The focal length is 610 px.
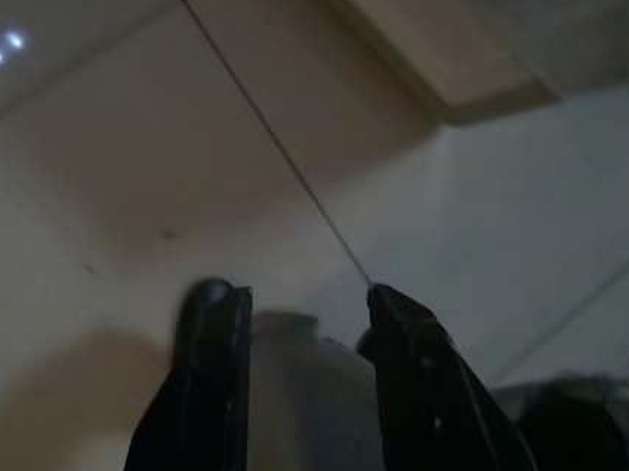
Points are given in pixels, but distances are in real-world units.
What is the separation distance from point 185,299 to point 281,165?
176 millimetres

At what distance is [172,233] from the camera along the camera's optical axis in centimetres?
61.9

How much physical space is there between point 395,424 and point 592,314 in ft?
2.56

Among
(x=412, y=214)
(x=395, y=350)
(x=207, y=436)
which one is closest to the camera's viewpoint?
(x=207, y=436)

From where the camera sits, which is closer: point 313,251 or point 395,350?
point 395,350

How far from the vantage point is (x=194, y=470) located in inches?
2.75

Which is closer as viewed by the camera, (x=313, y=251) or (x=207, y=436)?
(x=207, y=436)

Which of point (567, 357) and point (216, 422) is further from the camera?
point (567, 357)

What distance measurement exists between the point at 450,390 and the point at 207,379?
3.3cm

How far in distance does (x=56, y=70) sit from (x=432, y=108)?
15.30 inches

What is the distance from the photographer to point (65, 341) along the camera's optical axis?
1.948 ft

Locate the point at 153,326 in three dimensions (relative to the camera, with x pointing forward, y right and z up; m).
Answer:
(0.617, -0.168, -0.095)

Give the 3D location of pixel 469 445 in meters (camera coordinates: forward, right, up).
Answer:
(0.075, 0.019, -0.026)

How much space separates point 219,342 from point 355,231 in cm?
59.2

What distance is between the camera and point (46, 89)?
0.58m

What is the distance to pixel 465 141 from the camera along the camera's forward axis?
713 millimetres

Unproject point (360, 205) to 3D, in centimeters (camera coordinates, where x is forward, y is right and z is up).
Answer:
(67.7, 5.0, 3.3)

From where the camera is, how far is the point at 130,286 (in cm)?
60.9

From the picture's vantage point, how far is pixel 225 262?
0.64 m

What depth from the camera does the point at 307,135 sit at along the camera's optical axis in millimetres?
655

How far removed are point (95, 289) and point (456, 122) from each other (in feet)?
1.33

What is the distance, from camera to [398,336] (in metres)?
0.09

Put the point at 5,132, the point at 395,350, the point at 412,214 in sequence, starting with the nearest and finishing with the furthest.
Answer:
the point at 395,350 < the point at 5,132 < the point at 412,214
